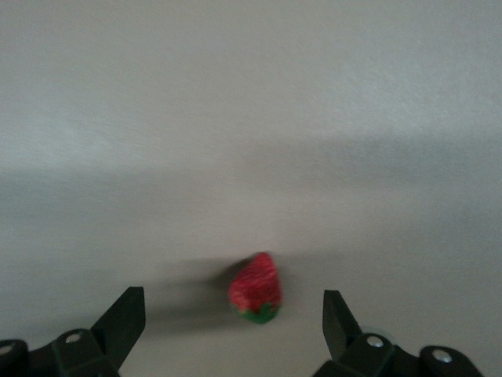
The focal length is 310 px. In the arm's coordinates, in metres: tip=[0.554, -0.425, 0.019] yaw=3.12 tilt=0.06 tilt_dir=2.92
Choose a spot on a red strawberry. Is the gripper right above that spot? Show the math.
Red strawberry: pixel (255, 294)
Spot straight below the gripper: (234, 303)
Gap right in the picture ~ 0.011 m
Gap up in the picture ~ 0.004 m
Picture right, in the arm's axes = (cos(yaw), sin(yaw)) = (cos(3.12), sin(3.12)) = (-1.000, 0.022)
Picture up, in the arm's axes = (-sin(yaw), cos(yaw)) = (-0.022, -1.000)
Move = gap right * picture right + gap up * picture up = 0.011 * (-1.000, 0.022) + 0.004 * (-0.022, -1.000) = (-0.011, -0.004) m
New position = tip + move = (0.554, -0.425) + (-0.011, -0.004) = (0.543, -0.429) m
Length of the move = sqrt((-0.011)**2 + (-0.004)**2) = 0.012 m
Lined up (within 0.02 m)? 0.012 < 0.02, so yes
